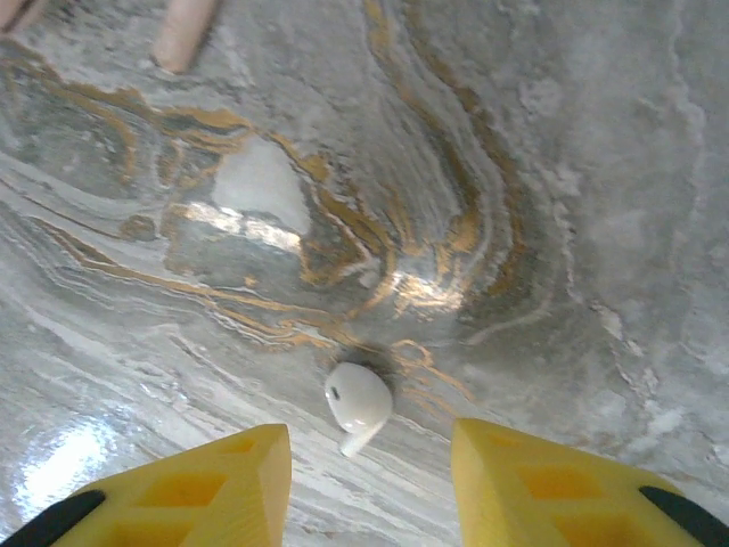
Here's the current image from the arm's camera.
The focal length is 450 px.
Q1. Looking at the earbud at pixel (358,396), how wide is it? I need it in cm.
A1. 1.5 centimeters

